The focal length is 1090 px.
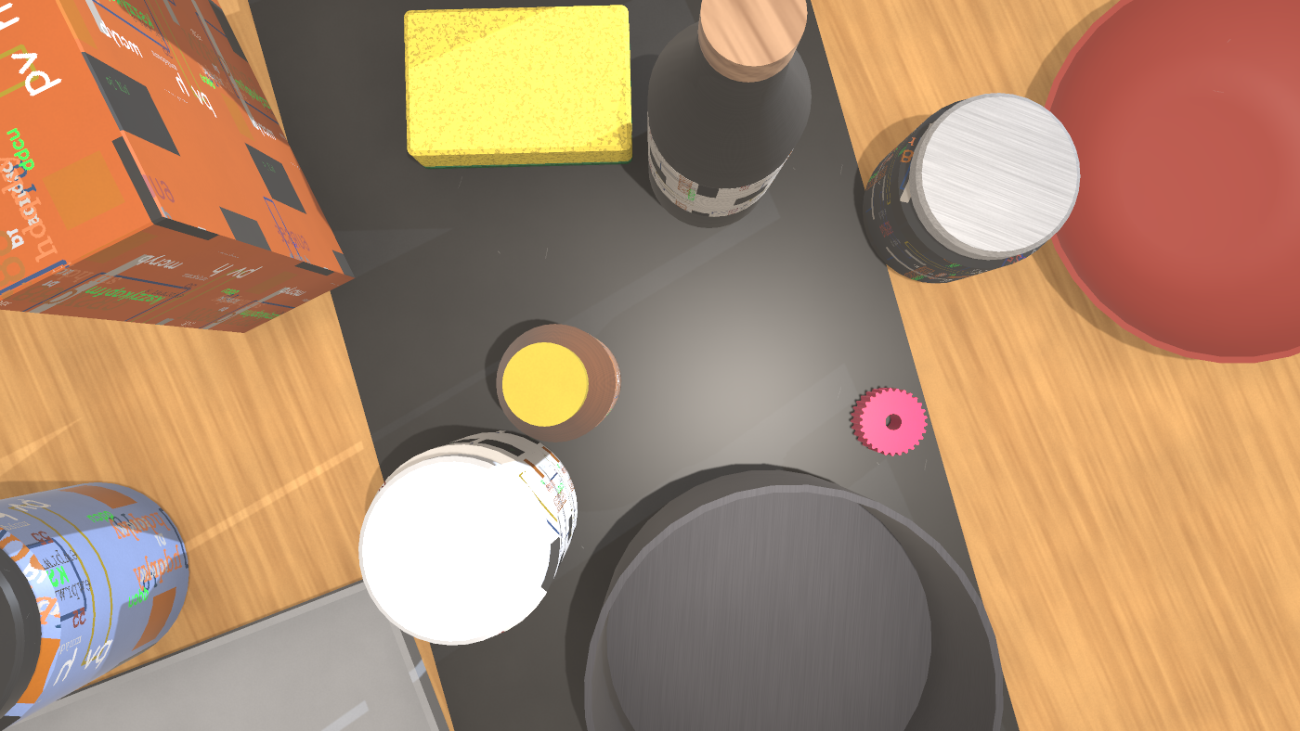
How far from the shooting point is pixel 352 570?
1.767 ft

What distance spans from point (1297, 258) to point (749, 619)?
32.0 centimetres

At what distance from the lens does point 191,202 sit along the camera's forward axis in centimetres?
35.5

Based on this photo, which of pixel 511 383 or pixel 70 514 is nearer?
pixel 511 383

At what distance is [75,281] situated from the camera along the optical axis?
0.343 m

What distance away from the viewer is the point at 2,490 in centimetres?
53.9

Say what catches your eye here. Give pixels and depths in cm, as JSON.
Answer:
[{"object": "bottle", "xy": [557, 382], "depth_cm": 38.7}]

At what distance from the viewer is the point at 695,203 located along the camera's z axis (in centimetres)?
46.8

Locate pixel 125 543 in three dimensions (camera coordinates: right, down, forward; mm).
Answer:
(-232, 79, 482)

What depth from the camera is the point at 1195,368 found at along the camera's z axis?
1.769ft

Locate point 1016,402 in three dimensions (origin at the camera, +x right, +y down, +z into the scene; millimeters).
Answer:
(181, 18, 539)

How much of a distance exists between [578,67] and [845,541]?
25.9 centimetres

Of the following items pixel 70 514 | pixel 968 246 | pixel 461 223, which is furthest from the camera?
pixel 461 223

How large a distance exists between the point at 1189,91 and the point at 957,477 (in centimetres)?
22.2

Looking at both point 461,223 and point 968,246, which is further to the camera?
point 461,223

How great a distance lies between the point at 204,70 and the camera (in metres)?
0.450

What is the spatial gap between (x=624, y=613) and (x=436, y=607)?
0.474ft

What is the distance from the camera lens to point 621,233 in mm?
537
